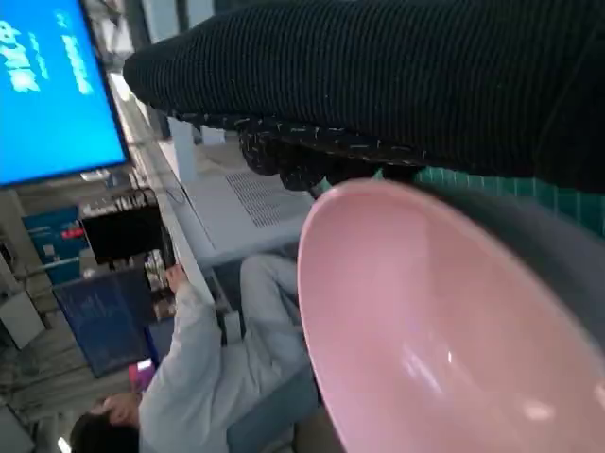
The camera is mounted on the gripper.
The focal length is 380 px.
Which of the surface at x=337, y=318 and the surface at x=346, y=74 is the camera farther from?

The surface at x=337, y=318

How far is the surface at x=393, y=336 away from the surface at x=376, y=427?

Approx. 4.1 centimetres

how far is the surface at x=346, y=74 from the surface at x=337, y=318 in real life

Approx. 12.1 centimetres

How far does the surface at x=319, y=40 sit from the surface at x=323, y=57?

Approx. 0.3 centimetres

